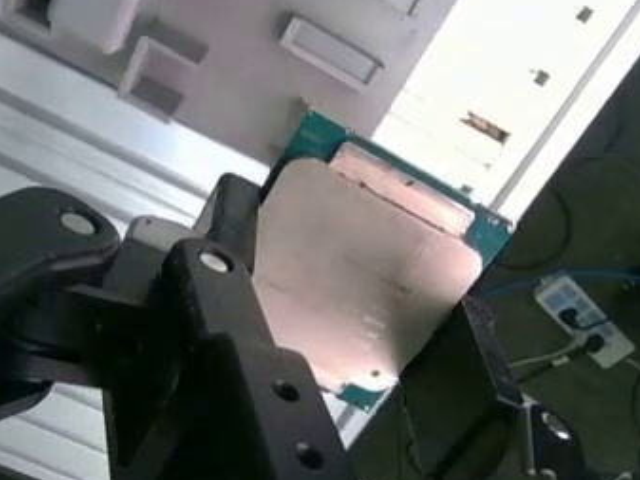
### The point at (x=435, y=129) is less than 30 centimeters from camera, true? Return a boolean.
false

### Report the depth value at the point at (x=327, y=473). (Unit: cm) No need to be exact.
approx. 8 centimeters

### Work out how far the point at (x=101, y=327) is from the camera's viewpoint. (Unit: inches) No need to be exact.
approx. 4 inches

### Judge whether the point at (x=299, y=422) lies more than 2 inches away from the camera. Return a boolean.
true

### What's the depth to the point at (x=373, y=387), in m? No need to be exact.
approx. 0.16 meters

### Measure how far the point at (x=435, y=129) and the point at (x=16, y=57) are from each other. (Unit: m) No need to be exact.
approx. 0.25 meters

